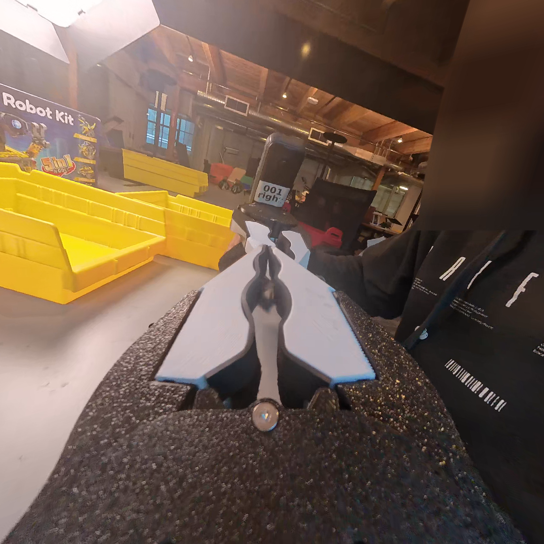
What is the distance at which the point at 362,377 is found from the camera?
65 mm

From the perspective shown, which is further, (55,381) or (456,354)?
(456,354)

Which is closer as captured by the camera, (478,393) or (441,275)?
(478,393)

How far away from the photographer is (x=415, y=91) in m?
3.437

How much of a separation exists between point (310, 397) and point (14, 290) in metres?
0.370

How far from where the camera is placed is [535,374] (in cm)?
16.6

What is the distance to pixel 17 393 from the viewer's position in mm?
174

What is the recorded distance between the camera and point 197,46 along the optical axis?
4.354 meters

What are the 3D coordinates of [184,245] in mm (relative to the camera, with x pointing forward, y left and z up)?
(463, 179, 54)

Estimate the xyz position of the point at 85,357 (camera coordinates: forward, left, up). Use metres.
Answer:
(0.218, 0.178, -0.082)

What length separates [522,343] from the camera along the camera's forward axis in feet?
0.583

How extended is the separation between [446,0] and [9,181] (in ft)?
14.776

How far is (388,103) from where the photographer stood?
141.38 inches

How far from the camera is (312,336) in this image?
7.7 centimetres

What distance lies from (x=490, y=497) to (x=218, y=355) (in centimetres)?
25.6

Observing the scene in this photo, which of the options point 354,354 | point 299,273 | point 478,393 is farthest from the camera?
point 478,393

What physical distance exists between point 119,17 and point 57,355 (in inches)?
23.15
